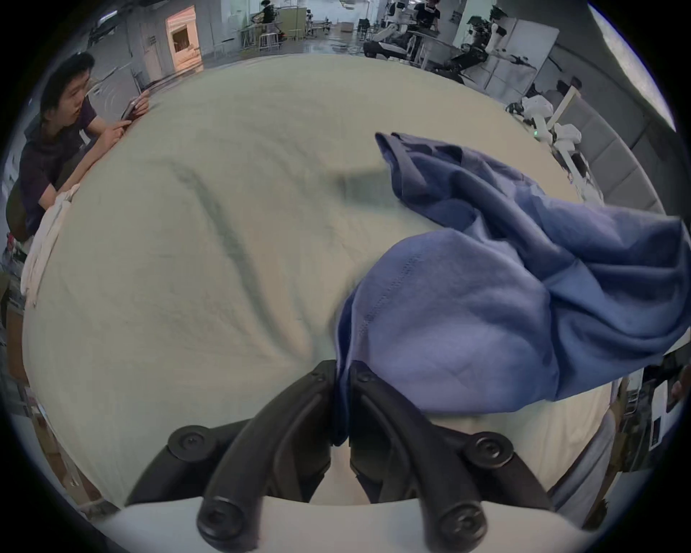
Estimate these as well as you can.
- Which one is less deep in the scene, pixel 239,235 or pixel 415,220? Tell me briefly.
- That would be pixel 239,235.
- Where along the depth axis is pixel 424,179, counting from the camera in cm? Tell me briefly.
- I'd estimate 17.0 cm.
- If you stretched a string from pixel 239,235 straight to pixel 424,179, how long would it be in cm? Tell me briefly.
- Roughly 17.2 cm in a straight line.
